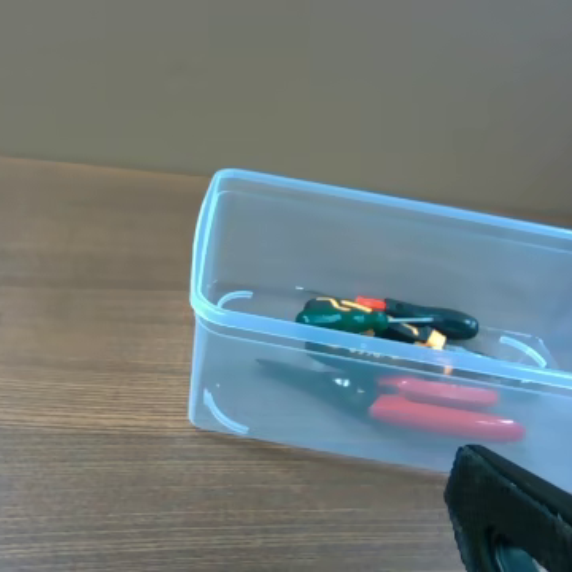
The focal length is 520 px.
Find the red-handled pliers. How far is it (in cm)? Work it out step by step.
Position in the image: (418, 404)
Edge pixels: (282, 381), (512, 419)
Span in the image = sqrt((512 - 282)^2 + (419 - 381)^2) = 233 px
True span: about 12.5 cm
Depth = focal length * true span / span in the image = 520 * 12.5 / 233 = 27.9 cm
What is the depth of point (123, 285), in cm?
41.2
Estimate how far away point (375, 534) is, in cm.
26.8
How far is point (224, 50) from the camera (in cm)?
54.1
